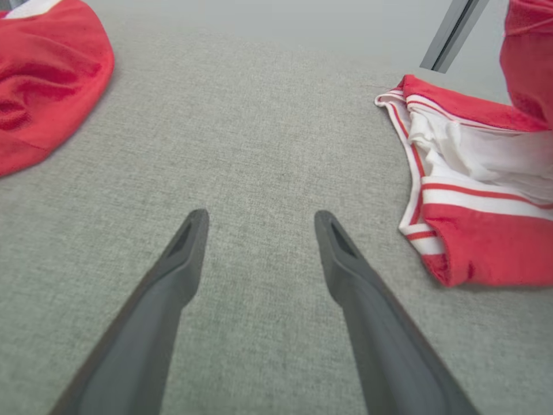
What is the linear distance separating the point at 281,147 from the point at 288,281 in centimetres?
9.4

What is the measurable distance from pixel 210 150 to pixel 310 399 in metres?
0.14

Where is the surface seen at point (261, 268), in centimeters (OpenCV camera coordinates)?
(-0.7, 2.9, 13.7)

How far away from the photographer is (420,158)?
0.20 metres

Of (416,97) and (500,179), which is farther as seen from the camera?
(416,97)

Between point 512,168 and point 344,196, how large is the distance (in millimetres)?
111

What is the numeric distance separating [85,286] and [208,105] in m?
0.15

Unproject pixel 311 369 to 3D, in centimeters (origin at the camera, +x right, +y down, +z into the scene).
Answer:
(1.4, 6.6, 11.6)

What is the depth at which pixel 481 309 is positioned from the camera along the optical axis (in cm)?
14.3

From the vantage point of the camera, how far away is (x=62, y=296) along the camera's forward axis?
0.12 meters

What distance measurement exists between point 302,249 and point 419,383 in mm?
94

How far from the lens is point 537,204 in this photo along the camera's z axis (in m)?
0.17

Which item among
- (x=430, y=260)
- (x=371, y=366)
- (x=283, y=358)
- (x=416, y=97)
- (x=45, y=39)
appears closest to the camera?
(x=371, y=366)

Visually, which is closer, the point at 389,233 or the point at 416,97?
the point at 389,233

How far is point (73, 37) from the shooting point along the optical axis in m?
0.20

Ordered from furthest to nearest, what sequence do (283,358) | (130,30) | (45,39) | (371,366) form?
(130,30) > (45,39) > (283,358) > (371,366)

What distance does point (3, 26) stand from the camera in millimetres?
172

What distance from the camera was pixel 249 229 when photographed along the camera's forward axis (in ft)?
0.48

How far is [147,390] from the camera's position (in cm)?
6.2

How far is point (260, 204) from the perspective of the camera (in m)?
0.16

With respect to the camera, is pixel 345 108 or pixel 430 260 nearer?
pixel 430 260

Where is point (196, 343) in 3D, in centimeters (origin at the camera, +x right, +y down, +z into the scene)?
(-3.2, 5.5, 11.4)

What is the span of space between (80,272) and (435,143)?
22.5 cm
